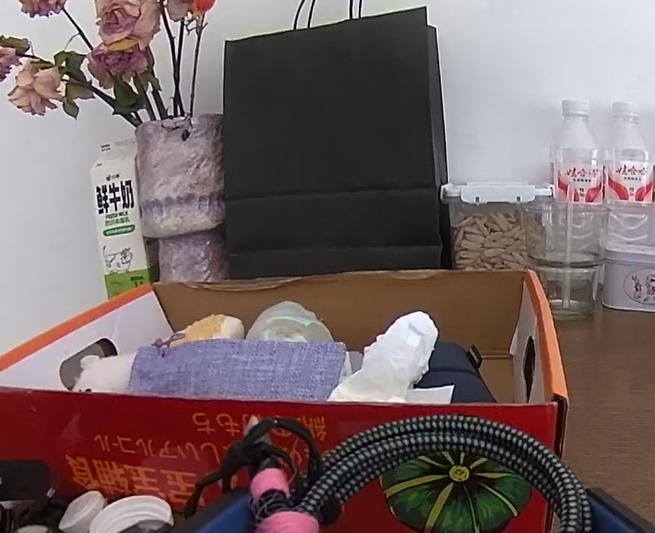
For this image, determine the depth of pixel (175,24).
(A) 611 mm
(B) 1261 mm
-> A
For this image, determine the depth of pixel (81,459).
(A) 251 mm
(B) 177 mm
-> A
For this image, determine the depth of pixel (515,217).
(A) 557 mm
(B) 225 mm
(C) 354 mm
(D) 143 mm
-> A
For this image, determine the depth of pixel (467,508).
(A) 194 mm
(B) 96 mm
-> A
